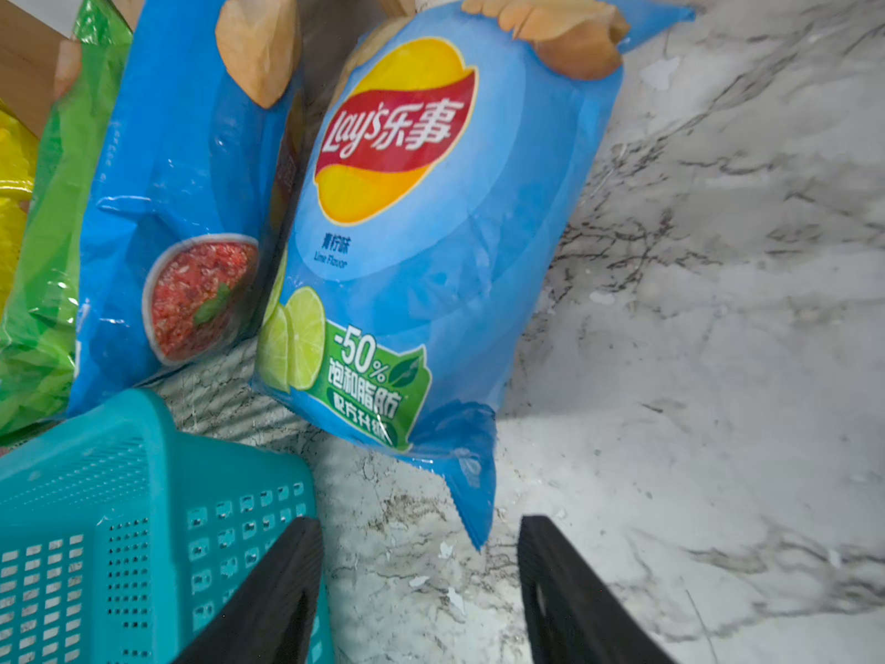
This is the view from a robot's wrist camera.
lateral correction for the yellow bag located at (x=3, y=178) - left by 11.4in
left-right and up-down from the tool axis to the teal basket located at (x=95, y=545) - left by 11.5in, down by 9.0in
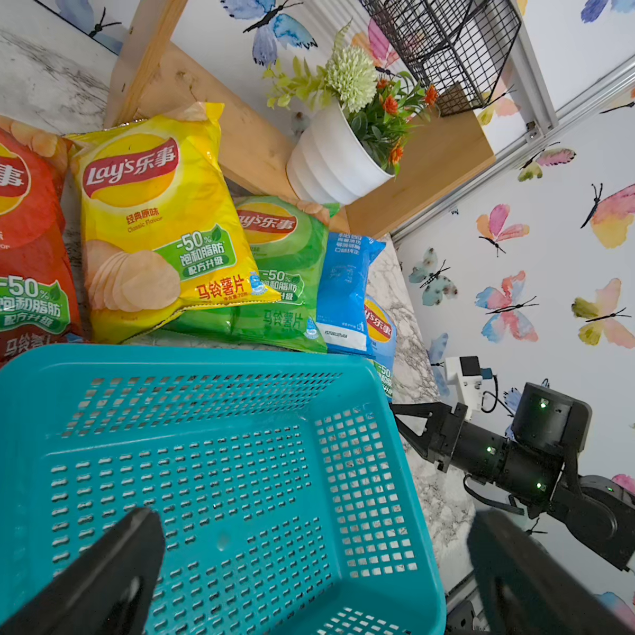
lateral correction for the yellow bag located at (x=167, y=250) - left by 4.6in
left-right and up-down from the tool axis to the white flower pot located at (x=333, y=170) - right by 0.9in, up by 1.8in
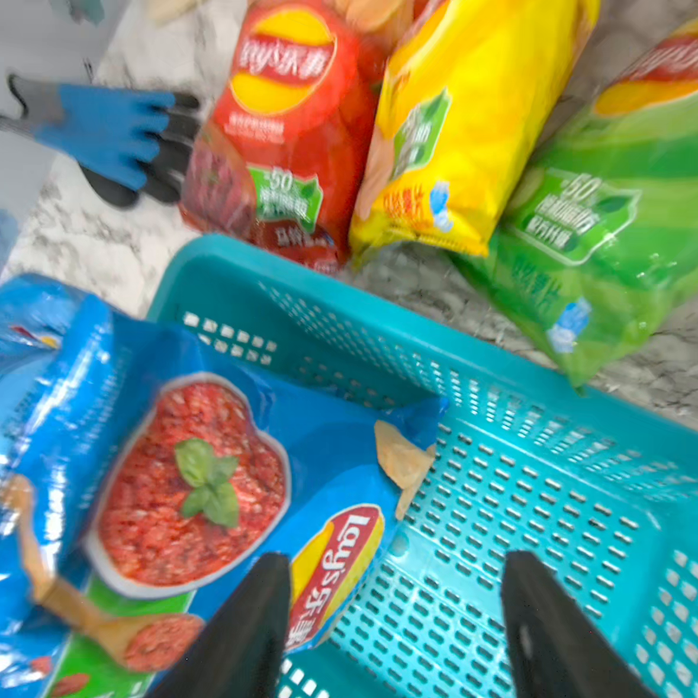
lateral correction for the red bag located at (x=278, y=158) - left by 2.9in
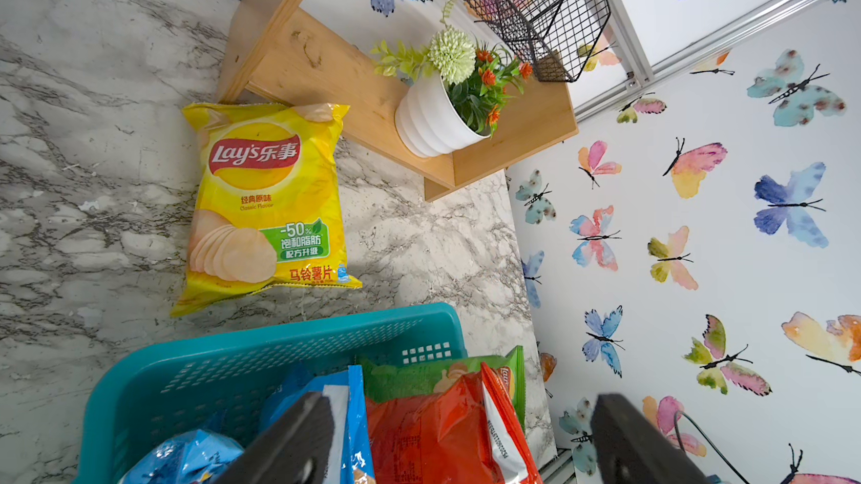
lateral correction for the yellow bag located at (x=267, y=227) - left by 7.1in
